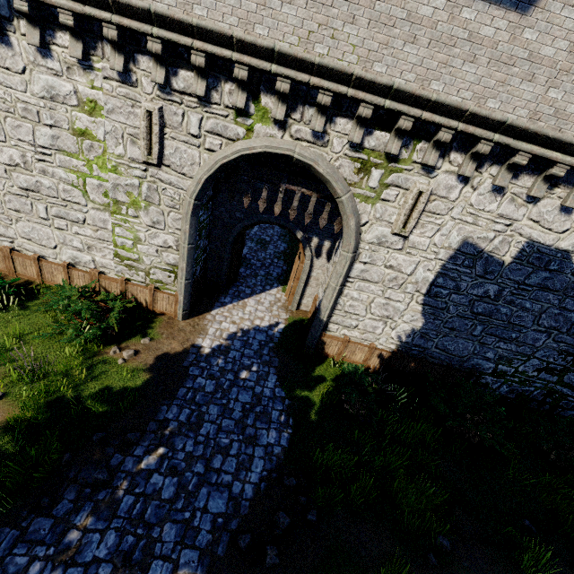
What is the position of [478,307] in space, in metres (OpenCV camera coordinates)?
(6.35, 0.67, 9.52)

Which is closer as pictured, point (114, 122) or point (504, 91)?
point (504, 91)

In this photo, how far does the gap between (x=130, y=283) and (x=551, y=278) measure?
13.7m

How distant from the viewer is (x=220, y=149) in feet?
25.5

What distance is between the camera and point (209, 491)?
252 inches

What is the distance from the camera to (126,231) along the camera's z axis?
925 cm

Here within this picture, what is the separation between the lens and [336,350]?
35.3 ft

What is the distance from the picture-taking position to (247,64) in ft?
21.1

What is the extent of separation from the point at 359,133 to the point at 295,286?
6.89 m

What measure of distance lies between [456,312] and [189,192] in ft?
30.6

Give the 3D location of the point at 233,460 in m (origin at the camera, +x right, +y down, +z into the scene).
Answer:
(-1.31, 4.26, 7.05)

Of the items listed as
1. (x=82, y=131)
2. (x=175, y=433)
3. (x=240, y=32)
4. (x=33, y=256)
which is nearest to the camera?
(x=240, y=32)

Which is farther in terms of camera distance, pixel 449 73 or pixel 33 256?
pixel 33 256

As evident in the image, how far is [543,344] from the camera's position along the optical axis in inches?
395

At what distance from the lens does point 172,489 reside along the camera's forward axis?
20.5ft

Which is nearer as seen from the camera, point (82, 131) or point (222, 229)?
point (82, 131)

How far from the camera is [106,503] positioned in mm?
5766

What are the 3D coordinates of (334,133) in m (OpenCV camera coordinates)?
(1.20, -3.93, 7.32)

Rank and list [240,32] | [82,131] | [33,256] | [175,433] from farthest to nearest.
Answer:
[33,256] → [82,131] → [175,433] → [240,32]

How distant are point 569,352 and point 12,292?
18.8 meters

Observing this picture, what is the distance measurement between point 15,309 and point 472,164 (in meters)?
14.0

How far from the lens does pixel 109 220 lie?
913 cm

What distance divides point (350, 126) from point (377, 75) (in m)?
1.18
